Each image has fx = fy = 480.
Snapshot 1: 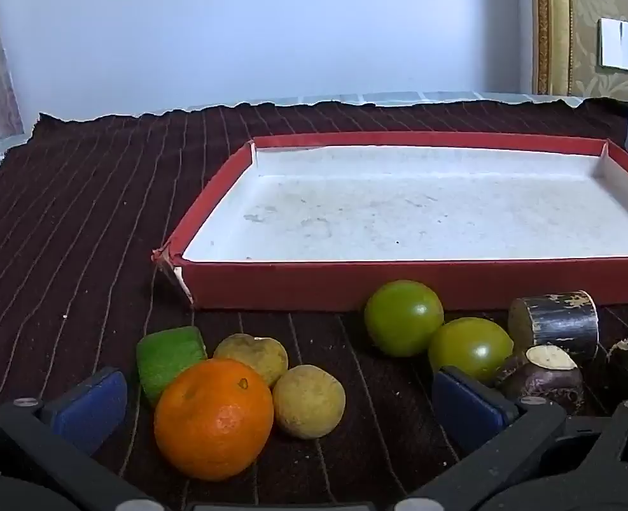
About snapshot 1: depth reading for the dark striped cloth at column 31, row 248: 0.320 metres.
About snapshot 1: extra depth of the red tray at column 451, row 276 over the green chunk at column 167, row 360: 0.036 metres.
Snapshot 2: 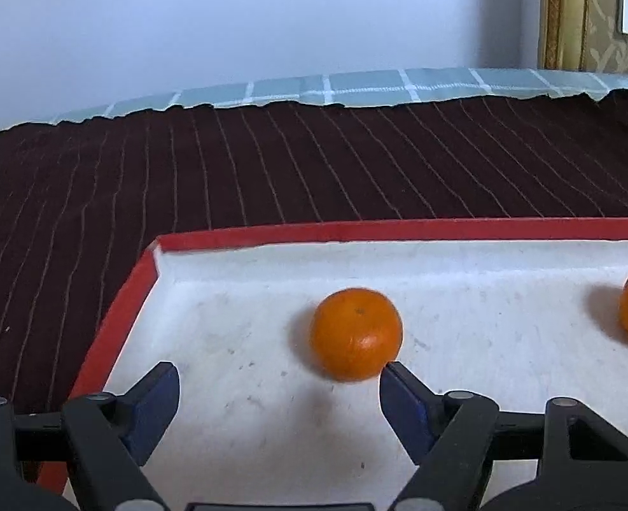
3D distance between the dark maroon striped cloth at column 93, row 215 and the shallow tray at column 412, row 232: 0.243 metres.
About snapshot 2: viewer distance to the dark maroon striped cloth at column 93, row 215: 0.343 metres.
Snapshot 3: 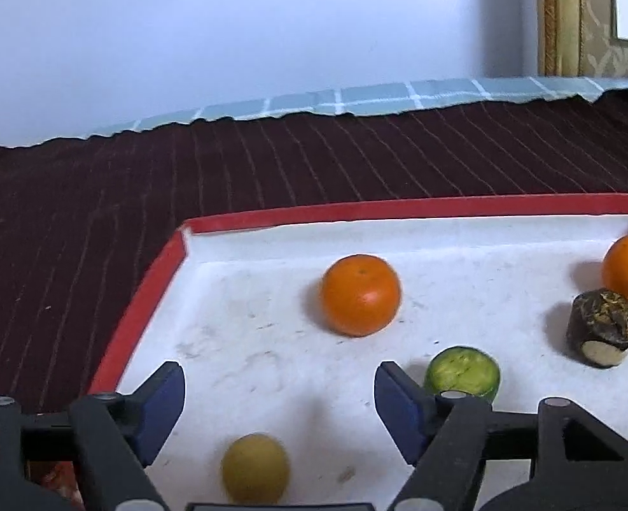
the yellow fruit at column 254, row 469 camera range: 0.167 metres.
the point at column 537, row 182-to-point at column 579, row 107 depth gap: 0.098 metres.
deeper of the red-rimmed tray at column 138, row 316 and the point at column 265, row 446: The red-rimmed tray at column 138, row 316.
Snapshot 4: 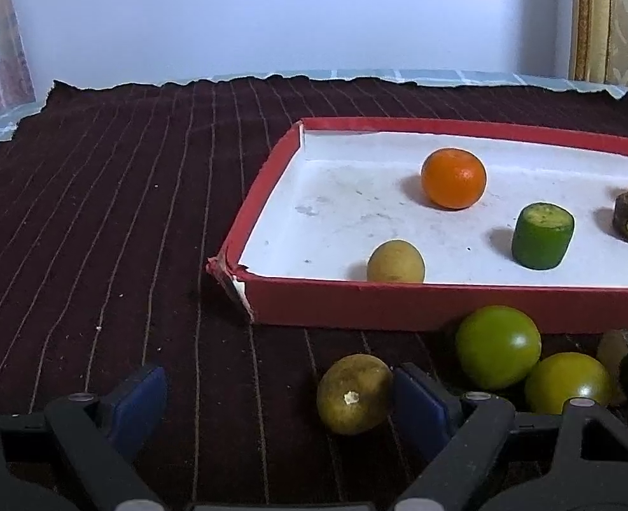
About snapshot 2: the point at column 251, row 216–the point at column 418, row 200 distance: 0.117 metres.
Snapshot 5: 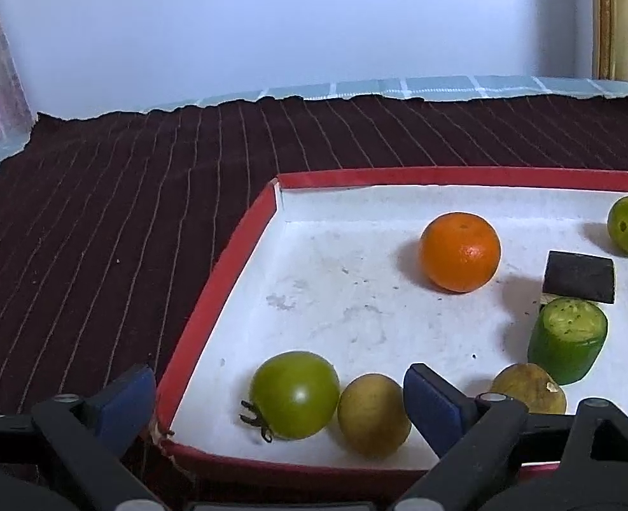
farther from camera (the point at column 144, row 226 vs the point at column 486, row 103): The point at column 486, row 103.
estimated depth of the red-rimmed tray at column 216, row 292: 0.217 metres.
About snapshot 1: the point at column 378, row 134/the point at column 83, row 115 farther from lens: The point at column 83, row 115.
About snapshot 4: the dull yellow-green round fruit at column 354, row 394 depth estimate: 0.157 metres.
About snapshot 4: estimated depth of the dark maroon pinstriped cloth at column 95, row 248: 0.279 metres.
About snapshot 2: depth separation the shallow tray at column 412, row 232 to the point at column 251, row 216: 0.075 metres.
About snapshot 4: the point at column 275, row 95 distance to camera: 0.533 metres.
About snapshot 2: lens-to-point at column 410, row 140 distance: 0.390 metres.
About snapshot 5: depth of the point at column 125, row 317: 0.253 metres.
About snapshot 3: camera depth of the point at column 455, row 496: 0.064 metres.
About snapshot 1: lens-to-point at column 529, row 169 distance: 0.368 metres.
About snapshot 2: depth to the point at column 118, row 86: 0.816 metres.
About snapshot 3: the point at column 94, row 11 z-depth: 0.764 metres.
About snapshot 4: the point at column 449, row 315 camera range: 0.194 metres.
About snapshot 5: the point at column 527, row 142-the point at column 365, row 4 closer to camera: The point at column 527, row 142.
